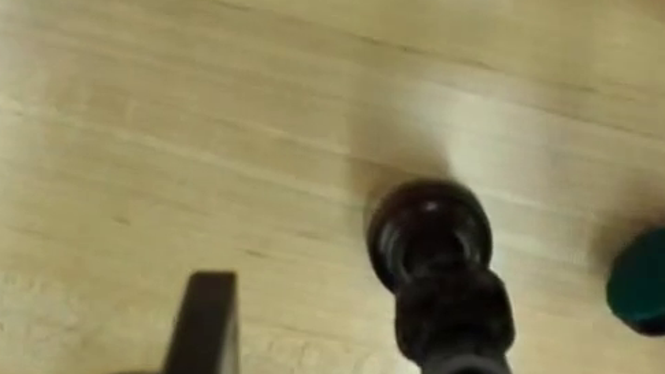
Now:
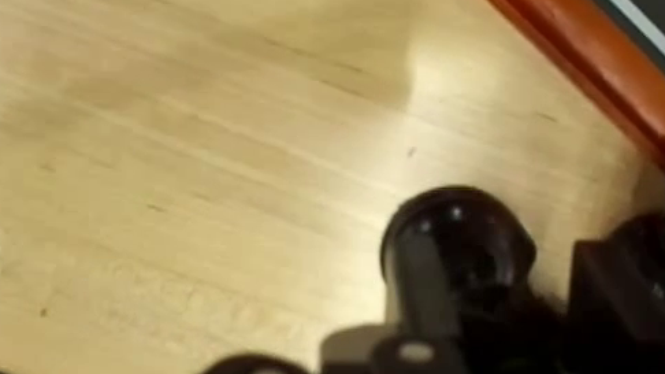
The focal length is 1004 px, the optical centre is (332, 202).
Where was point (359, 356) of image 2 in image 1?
on the gripper
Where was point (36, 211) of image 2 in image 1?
[113, 271]
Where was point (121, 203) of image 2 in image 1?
[210, 251]
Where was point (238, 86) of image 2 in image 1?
[337, 100]
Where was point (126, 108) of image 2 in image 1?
[206, 140]
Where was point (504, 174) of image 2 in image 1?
out of view
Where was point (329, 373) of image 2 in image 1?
on the gripper
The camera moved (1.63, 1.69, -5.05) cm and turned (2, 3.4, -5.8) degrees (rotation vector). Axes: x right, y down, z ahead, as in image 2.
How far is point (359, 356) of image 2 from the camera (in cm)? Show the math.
Match in image 1: it moves with the camera, so can't triangulate
Depth by eye ≈ 13.6 cm
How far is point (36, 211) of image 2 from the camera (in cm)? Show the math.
Match in image 1: (113, 271)
Lens distortion: small
Without the rotation = (113, 271) rotated by (-2, -3.4, 5.8) degrees = (41, 282)
Shift in y = 282 − 211 = 71 px
Pixels from centre = 282 − 202 = 80 px
Depth = (focal length × move down − pixels from centre × move ahead) ÷ shift = (1004 × 1.69 − 80 × (-5.05)) ÷ 71 = (1696.76 − (-404)) ÷ 71 = 2100.76 ÷ 71 = 29.6 cm
